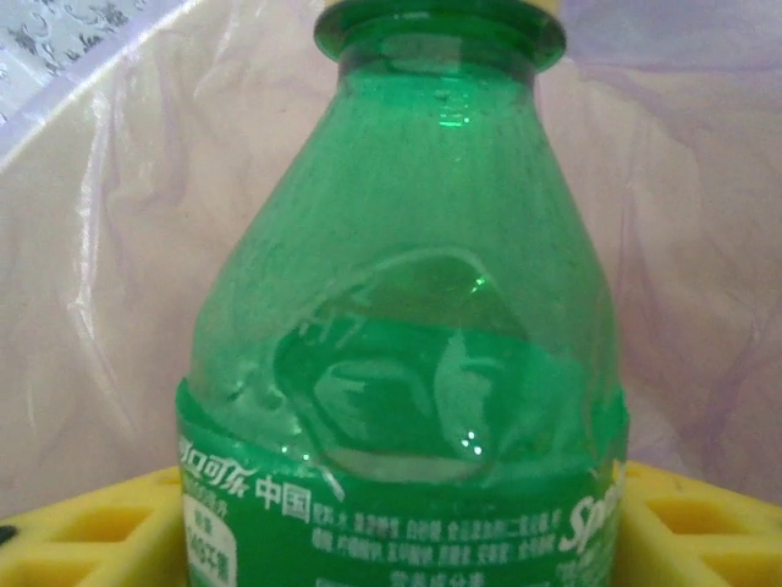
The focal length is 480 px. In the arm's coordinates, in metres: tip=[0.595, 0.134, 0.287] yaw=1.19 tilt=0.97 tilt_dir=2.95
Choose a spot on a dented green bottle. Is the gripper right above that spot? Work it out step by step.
Dented green bottle: at (403, 355)
Spot straight below the gripper: (398, 474)
Error right in the picture ≈ 0.012 m
Error up in the picture ≈ 0.008 m
Picture right, in the arm's axes = (cos(yaw), sin(yaw)) = (cos(1.19), sin(1.19)) = (0.372, 0.928)
Picture up, in the arm's axes = (-sin(yaw), cos(yaw)) = (-0.928, 0.372)
Move = error right × picture right + error up × picture up = 0.012 × (0.372, 0.928) + 0.008 × (-0.928, 0.372) = (-0.003, 0.014) m
Target = tip + move = (0.595, 0.134) + (-0.003, 0.014) = (0.592, 0.148) m
Length of the move = √((-0.003)² + 0.014²) = 0.014 m
Lined up (within 0.02 m)? 0.014 < 0.02, so yes
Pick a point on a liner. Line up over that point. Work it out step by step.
Liner: at (135, 245)
Spot straight below the gripper: (398, 474)
Error right in the picture ≈ -0.074 m
Error up in the picture ≈ 0.064 m
Picture right, in the arm's axes = (cos(yaw), sin(yaw)) = (cos(1.19), sin(1.19)) = (0.372, 0.928)
Picture up, in the arm's axes = (-sin(yaw), cos(yaw)) = (-0.928, 0.372)
Move = error right × picture right + error up × picture up = -0.074 × (0.372, 0.928) + 0.064 × (-0.928, 0.372) = (-0.087, -0.045) m
Target = tip + move = (0.595, 0.134) + (-0.087, -0.045) = (0.508, 0.089) m
Length of the move = √((-0.087)² + (-0.045)²) = 0.098 m
Lined up already (within 0.02 m)? 0.098 ≥ 0.02, so no
